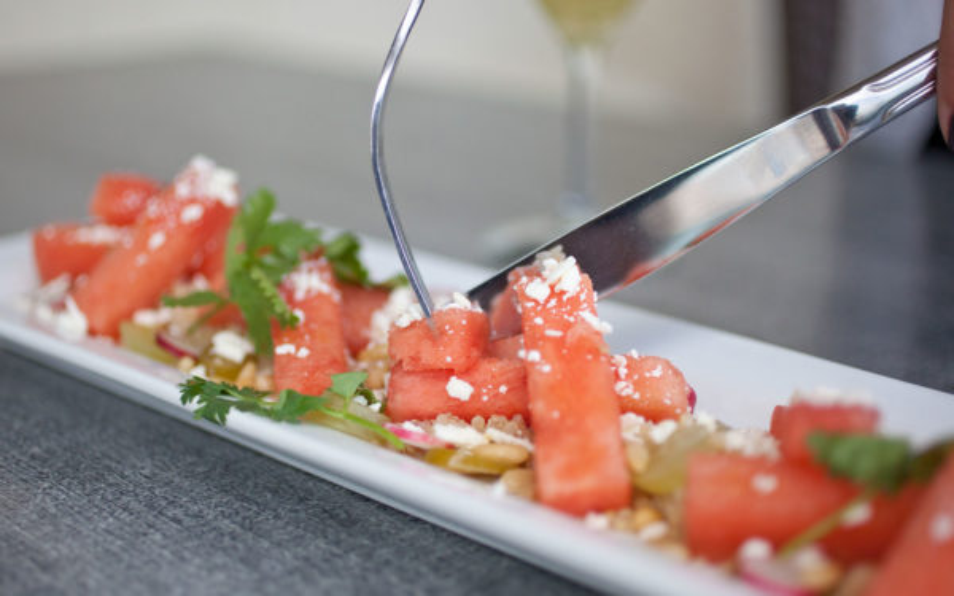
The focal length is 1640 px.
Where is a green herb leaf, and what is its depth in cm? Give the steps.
Pixel: (282, 406)
Edges: (182, 394), (403, 442)
Apparent size = √((403 - 182)² + (442 - 394)²) = 226 px
True size ≈ 6.0 cm
Depth = focal length · true size / apparent size = 1640 · 6.0 / 226 = 43.5 cm
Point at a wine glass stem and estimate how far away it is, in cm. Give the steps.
Pixel: (579, 131)
Edges: (574, 221), (582, 45)
Apparent size = √((582 - 574)² + (221 - 45)²) = 176 px
True size ≈ 7.6 cm
Depth = focal length · true size / apparent size = 1640 · 7.6 / 176 = 70.8 cm
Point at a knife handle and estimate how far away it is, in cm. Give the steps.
Pixel: (881, 97)
Edges: (830, 129), (937, 61)
Apparent size = √((937 - 830)² + (129 - 61)²) = 127 px
True size ≈ 3.4 cm
Depth = focal length · true size / apparent size = 1640 · 3.4 / 127 = 43.9 cm
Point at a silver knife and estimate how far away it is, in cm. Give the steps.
Pixel: (729, 183)
Edges: (484, 307), (935, 69)
Apparent size = √((935 - 484)² + (307 - 69)²) = 510 px
True size ≈ 14.1 cm
Depth = focal length · true size / apparent size = 1640 · 14.1 / 510 = 45.3 cm
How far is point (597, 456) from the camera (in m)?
0.401
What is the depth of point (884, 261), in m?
0.633
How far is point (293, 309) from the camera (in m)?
0.493
